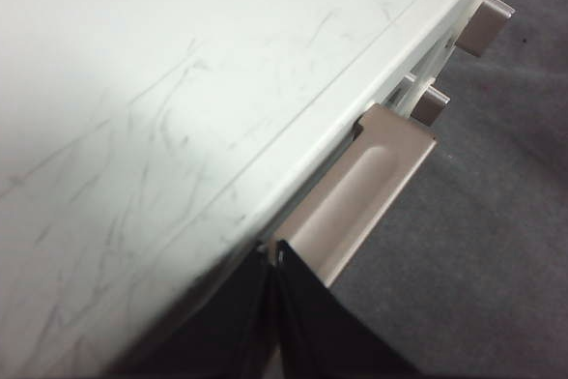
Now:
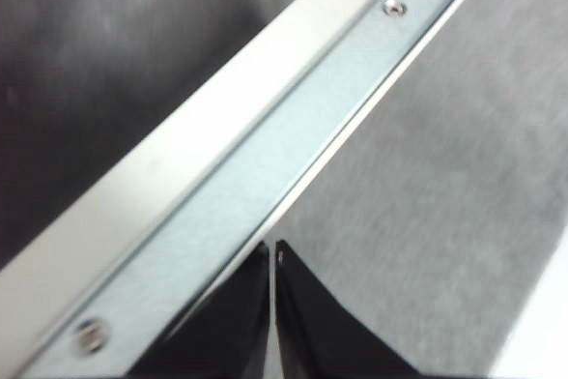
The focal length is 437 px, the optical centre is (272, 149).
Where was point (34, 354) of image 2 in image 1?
out of view
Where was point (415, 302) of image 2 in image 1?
out of view
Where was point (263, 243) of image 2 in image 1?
on the gripper
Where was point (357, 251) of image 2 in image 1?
out of view
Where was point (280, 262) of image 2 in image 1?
on the gripper
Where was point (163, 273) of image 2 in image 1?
out of view
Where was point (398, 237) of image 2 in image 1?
out of view
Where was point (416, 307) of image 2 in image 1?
out of view
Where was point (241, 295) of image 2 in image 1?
on the gripper
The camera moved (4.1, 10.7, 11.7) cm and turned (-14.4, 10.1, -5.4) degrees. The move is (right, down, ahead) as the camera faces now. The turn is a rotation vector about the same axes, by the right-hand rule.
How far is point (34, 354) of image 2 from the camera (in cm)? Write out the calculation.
Same point in image 1: out of view, so can't triangulate
Depth ≈ 9.5 cm
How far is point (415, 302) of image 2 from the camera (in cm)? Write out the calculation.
Same point in image 1: out of view, so can't triangulate
Depth ≈ 21.3 cm
